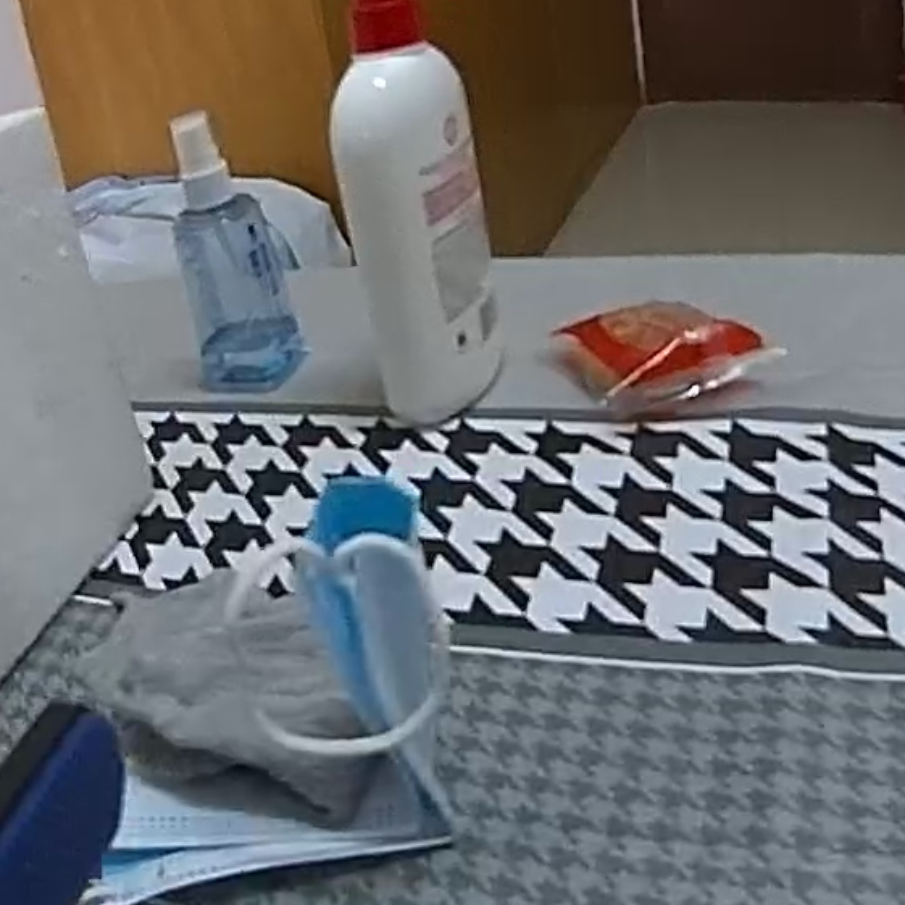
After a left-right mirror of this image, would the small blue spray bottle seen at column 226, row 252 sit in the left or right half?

Right.

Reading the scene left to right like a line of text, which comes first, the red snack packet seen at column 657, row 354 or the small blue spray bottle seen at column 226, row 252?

The small blue spray bottle.

